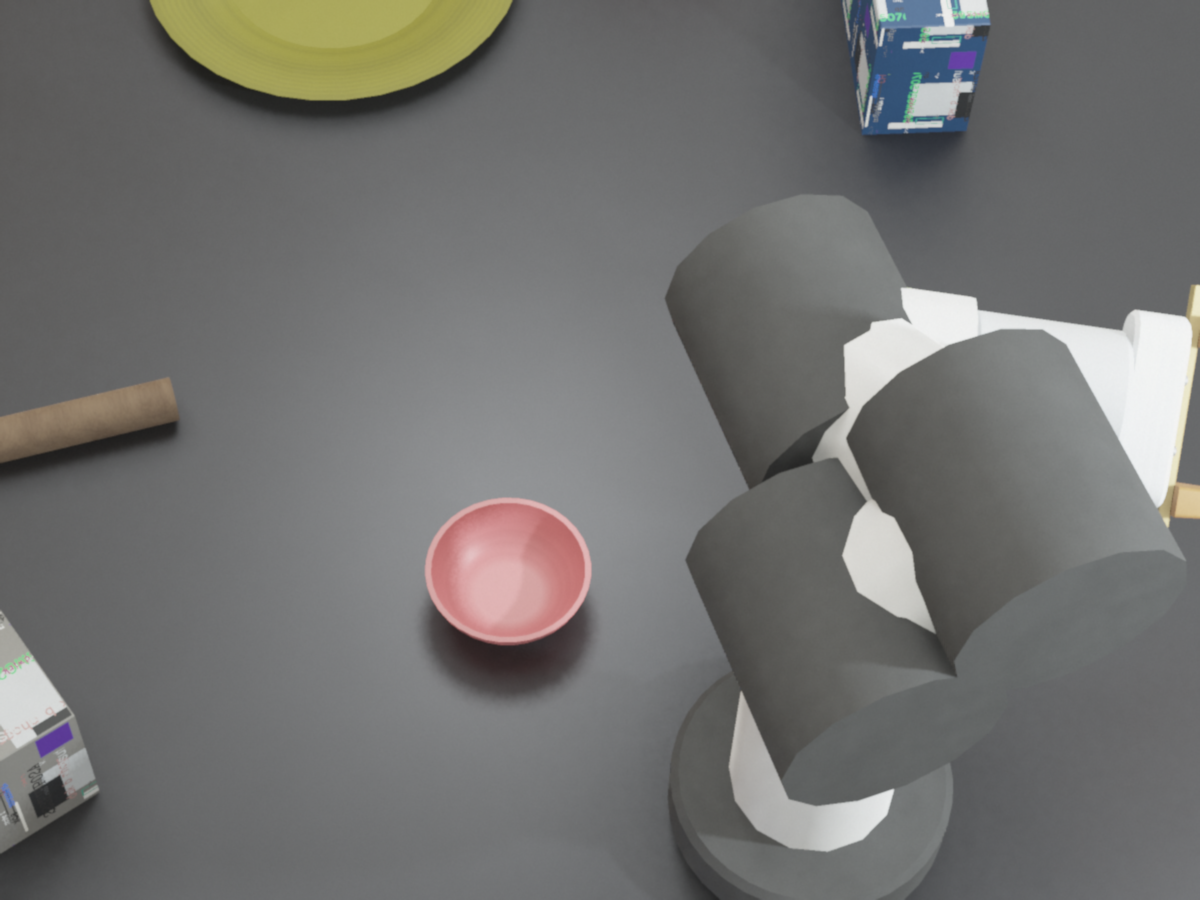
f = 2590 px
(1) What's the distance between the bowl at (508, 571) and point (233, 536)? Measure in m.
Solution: Just about 0.15 meters.
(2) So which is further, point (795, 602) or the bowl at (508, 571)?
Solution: The bowl at (508, 571) is the more distant one.
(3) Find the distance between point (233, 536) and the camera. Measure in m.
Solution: Point (233, 536) sits about 1.42 meters away.
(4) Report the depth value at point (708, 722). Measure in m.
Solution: The camera is 1.33 meters from point (708, 722).
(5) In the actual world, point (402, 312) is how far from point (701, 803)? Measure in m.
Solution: Around 0.37 meters, point to point.
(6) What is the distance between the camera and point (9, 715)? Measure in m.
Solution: 1.26 meters, roughly.
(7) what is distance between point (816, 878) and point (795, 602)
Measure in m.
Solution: 0.21 meters
